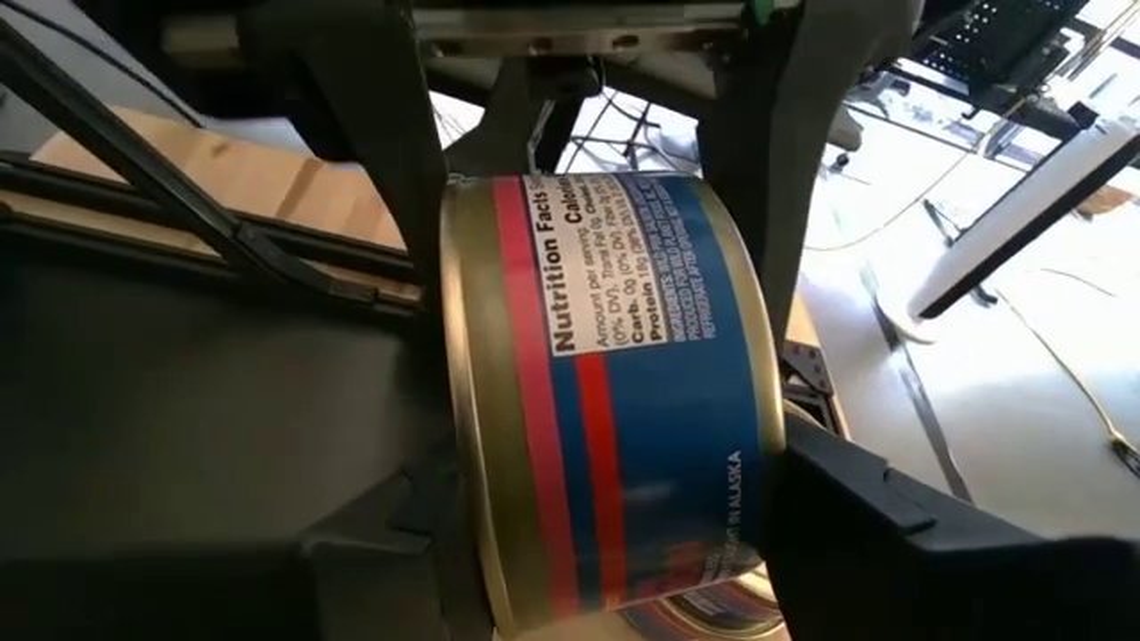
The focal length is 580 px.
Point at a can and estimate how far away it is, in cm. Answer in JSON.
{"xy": [611, 348], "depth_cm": 8.1}
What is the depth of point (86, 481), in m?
0.346
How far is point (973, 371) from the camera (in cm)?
232.9
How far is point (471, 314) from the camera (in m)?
0.082
